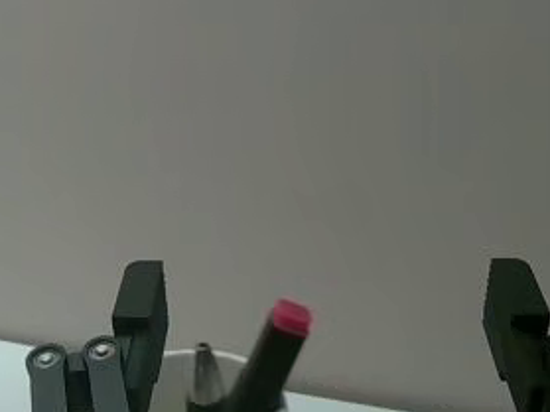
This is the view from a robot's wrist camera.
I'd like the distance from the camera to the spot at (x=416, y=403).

440 millimeters

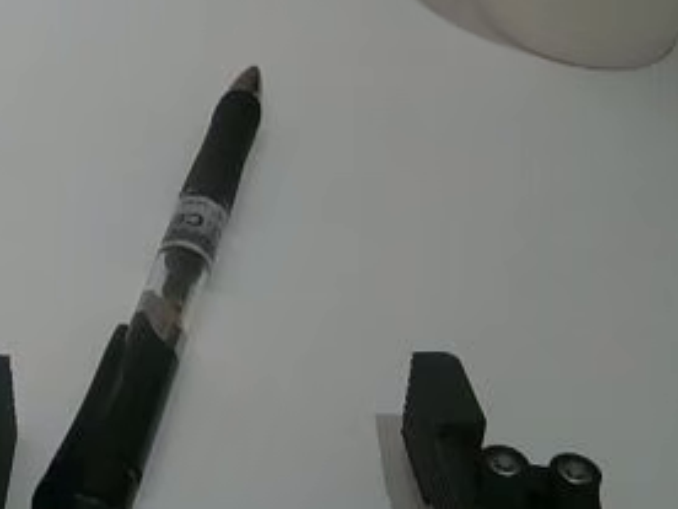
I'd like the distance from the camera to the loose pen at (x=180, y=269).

186 millimeters

